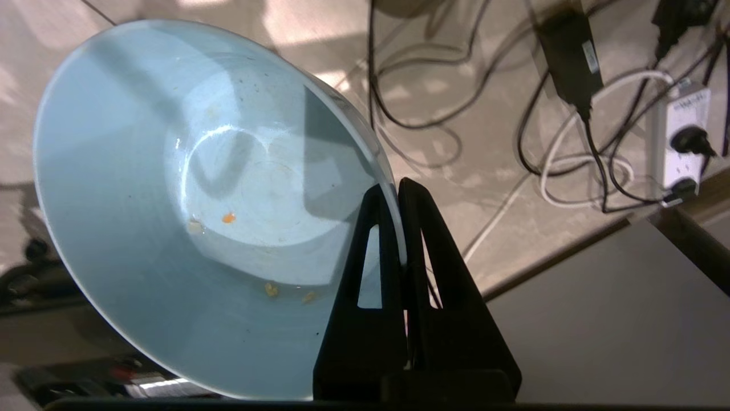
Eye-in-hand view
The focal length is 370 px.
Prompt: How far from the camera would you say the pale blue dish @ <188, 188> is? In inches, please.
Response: 6.3 in.

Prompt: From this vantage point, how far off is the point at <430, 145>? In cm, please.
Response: 56.0 cm.

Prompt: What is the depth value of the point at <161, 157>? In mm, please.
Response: 150 mm.

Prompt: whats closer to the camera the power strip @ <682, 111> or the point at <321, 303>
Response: The point at <321, 303>.

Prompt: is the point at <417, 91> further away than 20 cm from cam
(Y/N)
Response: Y.

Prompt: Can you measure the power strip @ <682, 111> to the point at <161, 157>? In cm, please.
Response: 67.7 cm.

